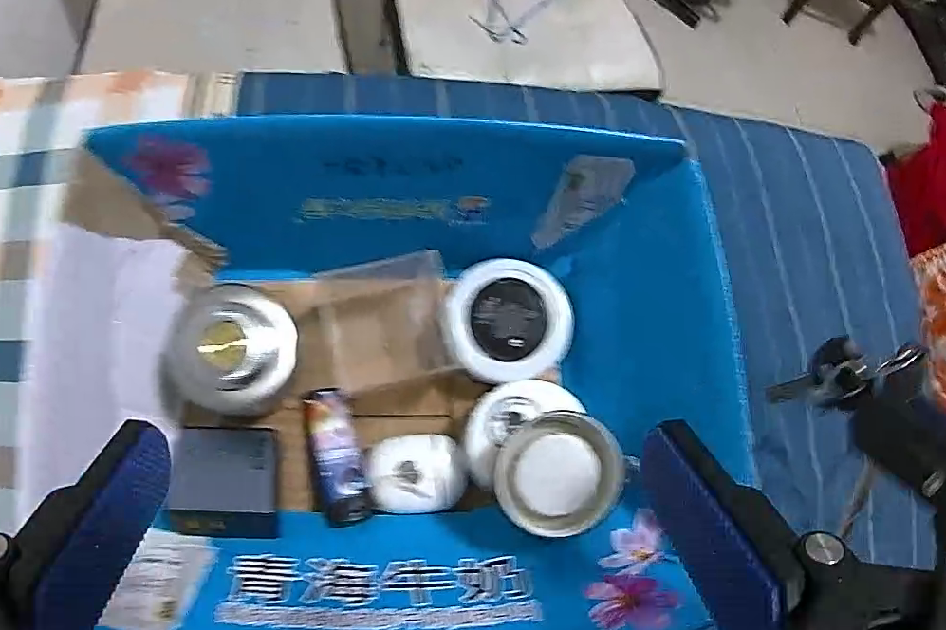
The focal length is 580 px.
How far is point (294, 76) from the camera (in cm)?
41.1
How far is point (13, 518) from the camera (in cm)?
28.2
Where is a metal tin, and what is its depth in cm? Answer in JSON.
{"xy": [231, 352], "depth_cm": 27.8}
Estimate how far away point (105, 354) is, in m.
0.277
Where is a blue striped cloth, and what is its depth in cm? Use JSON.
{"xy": [843, 262], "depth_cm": 39.5}
